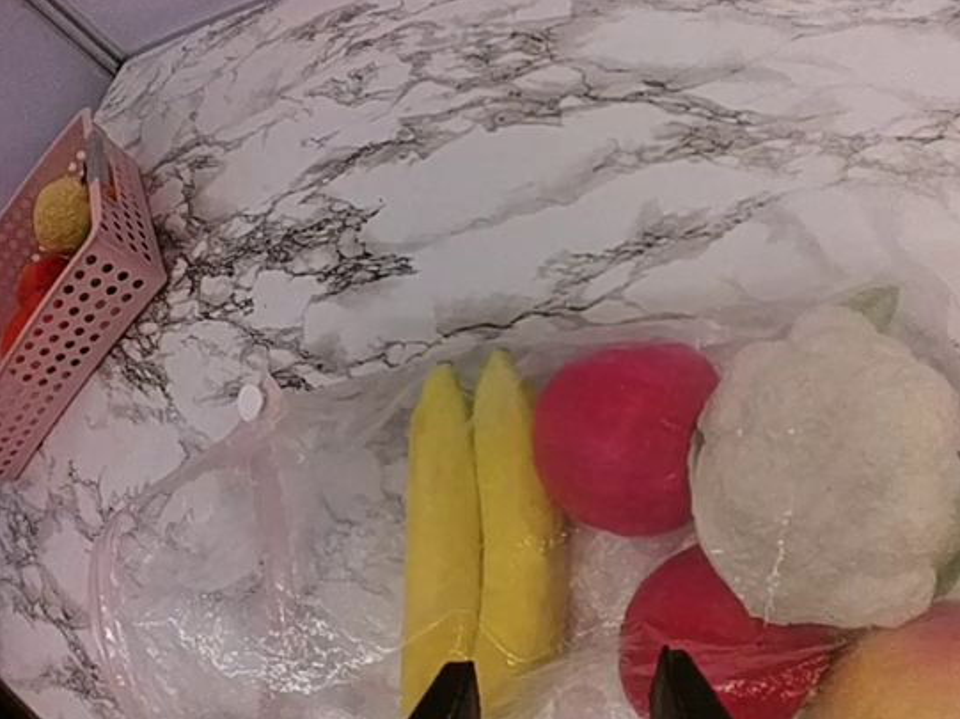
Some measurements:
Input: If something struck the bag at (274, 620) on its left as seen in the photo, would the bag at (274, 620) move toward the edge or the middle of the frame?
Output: the middle
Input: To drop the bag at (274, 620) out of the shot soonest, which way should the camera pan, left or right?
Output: right
